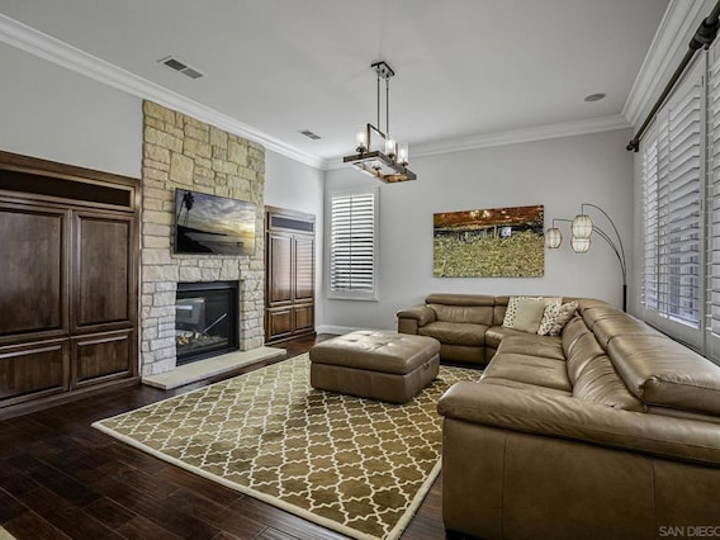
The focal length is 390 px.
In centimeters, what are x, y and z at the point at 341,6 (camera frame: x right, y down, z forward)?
(-14, -195, 290)

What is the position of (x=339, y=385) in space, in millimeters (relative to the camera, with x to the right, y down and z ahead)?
(-205, 1105, 3717)

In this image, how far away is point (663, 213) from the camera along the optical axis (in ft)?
11.4

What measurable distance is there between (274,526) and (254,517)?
0.13 m

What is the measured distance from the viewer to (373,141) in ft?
19.2

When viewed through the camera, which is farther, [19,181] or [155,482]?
[19,181]

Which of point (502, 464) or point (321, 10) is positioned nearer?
point (502, 464)

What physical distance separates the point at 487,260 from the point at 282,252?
124 inches

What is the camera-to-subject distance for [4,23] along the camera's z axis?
9.95 ft

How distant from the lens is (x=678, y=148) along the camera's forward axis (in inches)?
119

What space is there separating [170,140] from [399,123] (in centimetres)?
290

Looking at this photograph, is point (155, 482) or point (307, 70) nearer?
point (155, 482)

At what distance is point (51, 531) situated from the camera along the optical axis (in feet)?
5.93

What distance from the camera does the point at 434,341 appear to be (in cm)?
416

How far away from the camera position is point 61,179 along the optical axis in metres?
3.48

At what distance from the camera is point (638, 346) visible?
82.1 inches

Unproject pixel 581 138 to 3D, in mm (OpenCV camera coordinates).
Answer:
(2971, -1767, 5335)

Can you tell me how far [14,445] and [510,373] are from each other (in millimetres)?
3561

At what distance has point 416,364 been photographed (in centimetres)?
364

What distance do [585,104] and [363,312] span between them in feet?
14.3

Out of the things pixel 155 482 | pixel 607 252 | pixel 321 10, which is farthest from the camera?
pixel 607 252

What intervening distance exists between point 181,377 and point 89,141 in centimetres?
253

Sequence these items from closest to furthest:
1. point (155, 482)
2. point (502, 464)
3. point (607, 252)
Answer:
point (502, 464), point (155, 482), point (607, 252)
